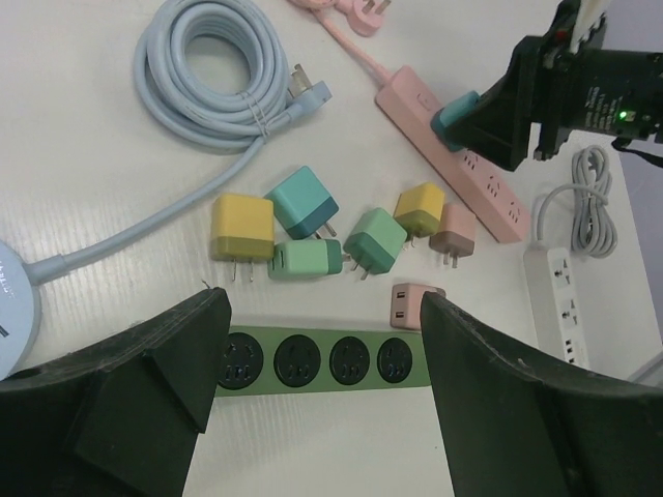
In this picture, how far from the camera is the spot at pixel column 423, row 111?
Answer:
39.2 centimeters
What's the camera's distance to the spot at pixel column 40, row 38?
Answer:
25.7 centimeters
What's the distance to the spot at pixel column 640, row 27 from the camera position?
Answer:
65.5 centimeters
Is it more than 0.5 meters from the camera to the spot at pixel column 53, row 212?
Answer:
no
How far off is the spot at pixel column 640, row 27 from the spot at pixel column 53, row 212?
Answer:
85.7 centimeters
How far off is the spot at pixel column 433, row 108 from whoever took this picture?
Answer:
39.9 centimeters
